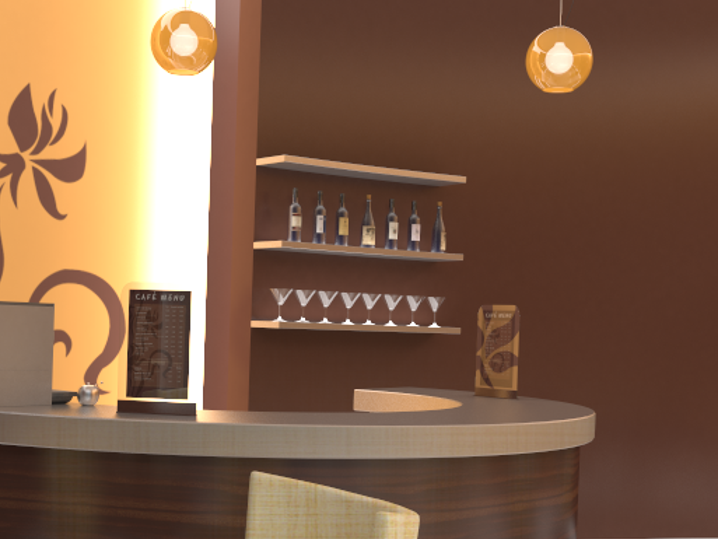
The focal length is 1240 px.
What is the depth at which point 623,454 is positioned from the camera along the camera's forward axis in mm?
7951

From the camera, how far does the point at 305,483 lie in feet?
10.2

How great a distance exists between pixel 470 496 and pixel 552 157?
4183 mm

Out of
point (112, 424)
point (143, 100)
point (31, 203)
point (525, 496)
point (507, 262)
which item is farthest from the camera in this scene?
point (507, 262)

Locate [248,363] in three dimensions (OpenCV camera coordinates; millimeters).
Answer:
(-596, 505, 6642)

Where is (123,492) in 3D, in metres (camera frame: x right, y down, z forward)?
(-0.70, 0.67, 3.65)

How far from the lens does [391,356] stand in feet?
23.7

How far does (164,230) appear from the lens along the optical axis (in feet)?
23.5

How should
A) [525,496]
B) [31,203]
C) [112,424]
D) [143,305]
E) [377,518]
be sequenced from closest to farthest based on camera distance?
[377,518] < [112,424] < [143,305] < [525,496] < [31,203]

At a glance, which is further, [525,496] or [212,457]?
[525,496]

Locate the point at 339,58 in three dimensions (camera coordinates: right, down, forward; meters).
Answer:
(-0.11, -1.18, 7.05)

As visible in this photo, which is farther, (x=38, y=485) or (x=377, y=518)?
(x=38, y=485)

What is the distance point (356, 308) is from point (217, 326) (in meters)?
1.23

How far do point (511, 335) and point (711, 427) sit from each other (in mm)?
3163

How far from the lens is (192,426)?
142 inches

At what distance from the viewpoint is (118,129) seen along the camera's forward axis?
273 inches

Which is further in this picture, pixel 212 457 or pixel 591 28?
pixel 591 28

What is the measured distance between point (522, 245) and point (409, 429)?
408 centimetres

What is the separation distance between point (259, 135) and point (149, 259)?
40.1 inches

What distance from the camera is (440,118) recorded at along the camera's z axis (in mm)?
7444

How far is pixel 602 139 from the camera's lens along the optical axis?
26.1 ft

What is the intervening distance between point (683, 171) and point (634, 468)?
192cm

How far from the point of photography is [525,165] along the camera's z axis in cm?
773
